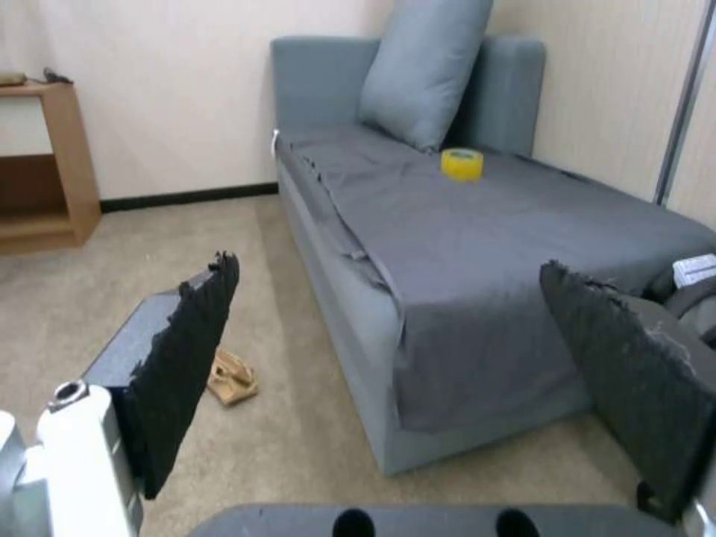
- Which has the larger depth value, pixel (338, 23) or pixel (131, 26)?
= pixel (338, 23)
- Which one's further back, pixel (415, 437) or pixel (91, 174)?
= pixel (91, 174)
- For pixel (528, 35) and pixel (667, 144), which is farther from the camera?
= pixel (528, 35)
- I'd like the distance from the camera to pixel (11, 227). Answer in feet. Just the number.
= 4.5
